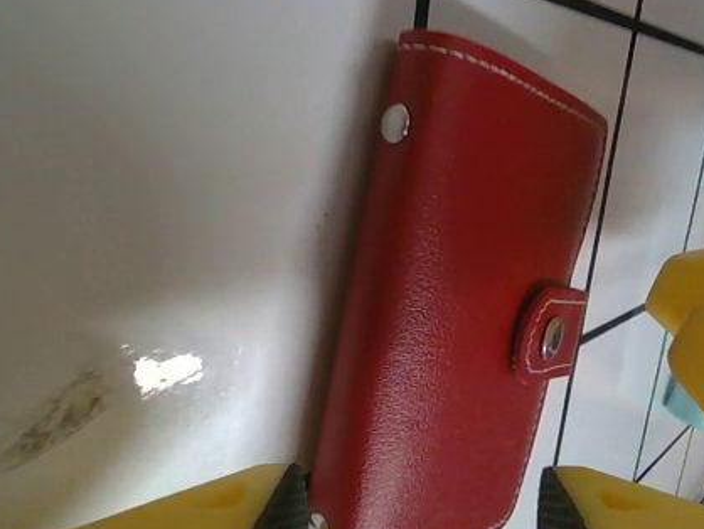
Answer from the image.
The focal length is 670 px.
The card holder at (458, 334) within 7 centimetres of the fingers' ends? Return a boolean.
True
